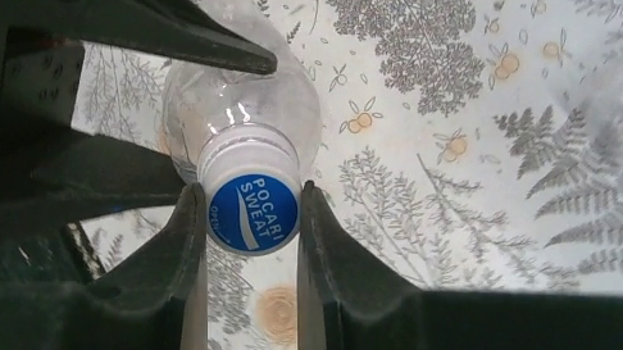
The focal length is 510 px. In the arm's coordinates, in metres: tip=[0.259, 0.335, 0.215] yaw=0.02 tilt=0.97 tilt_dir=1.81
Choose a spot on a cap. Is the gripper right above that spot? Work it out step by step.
Cap: at (248, 164)
Going straight down, the gripper lands at: (259, 197)
Error right in the image ~ 0.001 m
Error up in the image ~ 0.009 m
Image right, in the arm's axes = (cos(yaw), sin(yaw)) = (cos(0.02), sin(0.02)) = (1.000, 0.020)
Image up, in the arm's axes = (-sin(yaw), cos(yaw)) = (-0.020, 1.000)
Move = error right * image right + error up * image up = 0.001 * (1.000, 0.020) + 0.009 * (-0.020, 1.000) = (0.001, 0.009) m
New position = tip + move = (0.259, 0.335) + (0.001, 0.009) = (0.260, 0.344) m
Distance to move = sqrt(0.001**2 + 0.009**2) = 0.009 m
Lined up (within 0.02 m)? 0.009 < 0.02, so yes
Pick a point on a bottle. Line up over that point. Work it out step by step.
Bottle: at (242, 132)
Going straight down, the gripper lands at: (259, 197)
Error right in the image ~ -0.006 m
Error up in the image ~ 0.019 m
Image right, in the arm's axes = (cos(yaw), sin(yaw)) = (cos(0.02), sin(0.02)) = (1.000, 0.020)
Image up, in the arm's axes = (-sin(yaw), cos(yaw)) = (-0.020, 1.000)
Move = error right * image right + error up * image up = -0.006 * (1.000, 0.020) + 0.019 * (-0.020, 1.000) = (-0.006, 0.019) m
New position = tip + move = (0.259, 0.335) + (-0.006, 0.019) = (0.253, 0.354) m
Distance to move = sqrt((-0.006)**2 + 0.019**2) = 0.01992 m
Already lined up (within 0.02 m)? 0.01992 < 0.02, so yes
